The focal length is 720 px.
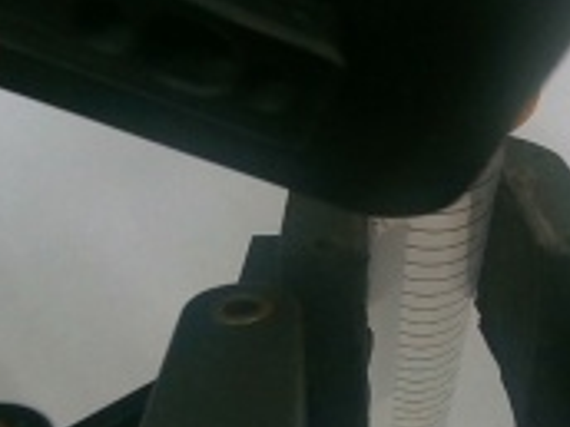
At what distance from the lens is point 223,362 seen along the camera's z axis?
0.218ft

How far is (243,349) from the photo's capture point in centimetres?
6.8

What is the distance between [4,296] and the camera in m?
0.227

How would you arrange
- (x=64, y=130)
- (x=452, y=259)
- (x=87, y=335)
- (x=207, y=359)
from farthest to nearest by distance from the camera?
1. (x=64, y=130)
2. (x=87, y=335)
3. (x=452, y=259)
4. (x=207, y=359)

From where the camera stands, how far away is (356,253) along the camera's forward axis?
0.253 feet

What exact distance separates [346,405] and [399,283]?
0.018 meters

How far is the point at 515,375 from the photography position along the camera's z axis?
8.3 centimetres

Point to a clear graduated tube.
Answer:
[429,339]

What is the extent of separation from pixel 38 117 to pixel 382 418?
210 millimetres

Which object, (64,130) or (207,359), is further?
(64,130)

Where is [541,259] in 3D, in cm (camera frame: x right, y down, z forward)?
(2.7, 0.5, 7.4)

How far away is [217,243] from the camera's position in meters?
0.232

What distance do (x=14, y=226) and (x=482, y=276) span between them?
19.0cm

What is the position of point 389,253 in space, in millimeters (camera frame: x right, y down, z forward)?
(13, 5, 89)

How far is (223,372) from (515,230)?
38 millimetres

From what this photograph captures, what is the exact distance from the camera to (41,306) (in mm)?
223

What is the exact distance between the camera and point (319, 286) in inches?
3.03

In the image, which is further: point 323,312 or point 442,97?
point 323,312
